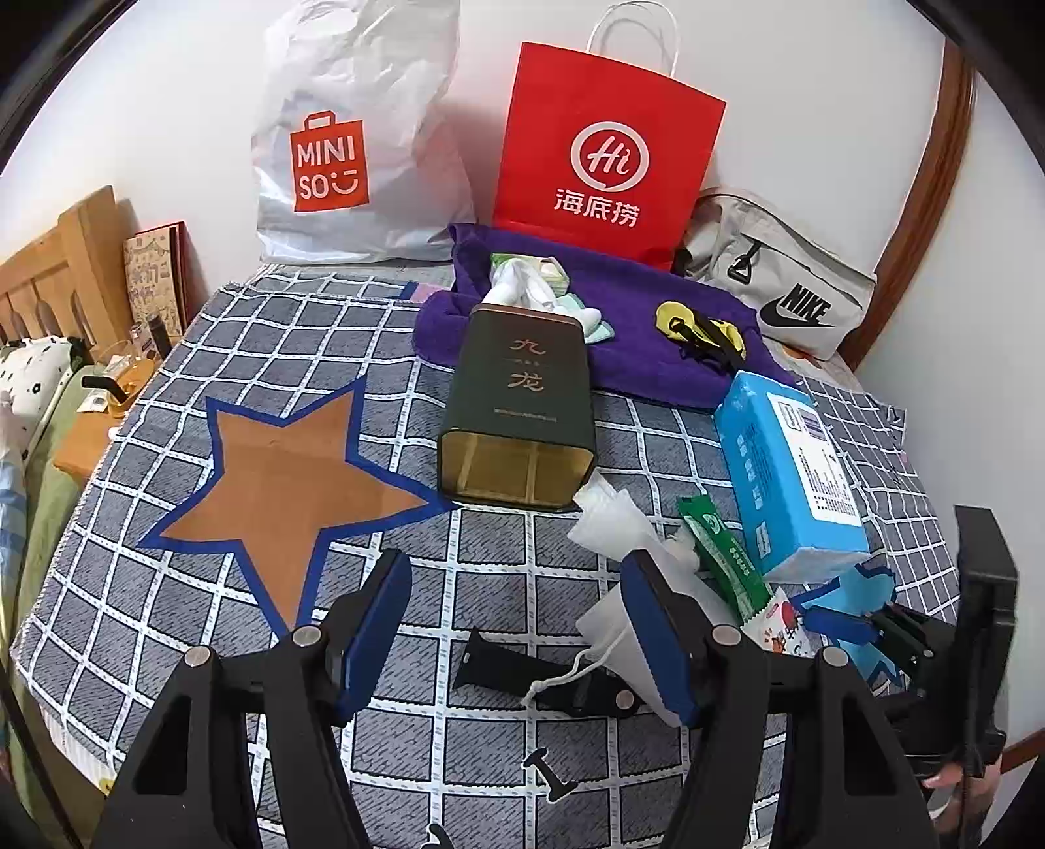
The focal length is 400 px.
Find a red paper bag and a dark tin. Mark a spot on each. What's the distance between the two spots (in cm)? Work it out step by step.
Red paper bag: pixel (607, 157), depth ≈ 33.3 cm
Dark tin: pixel (522, 418), depth ≈ 19.5 cm
Gap in the image plane ≈ 31.2 cm
Depth gap = 33.3 − 19.5 = 13.8 cm
Total distance = √(gap in the image plane² + depth gap²) = √(31.2² + 13.8²) = 34.1 cm
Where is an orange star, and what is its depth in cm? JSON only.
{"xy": [287, 490], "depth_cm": 21.1}
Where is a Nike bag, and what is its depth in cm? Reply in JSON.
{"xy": [784, 287], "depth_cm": 40.6}
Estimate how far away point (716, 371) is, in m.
0.364
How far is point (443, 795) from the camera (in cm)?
12.9
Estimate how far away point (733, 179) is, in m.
0.421
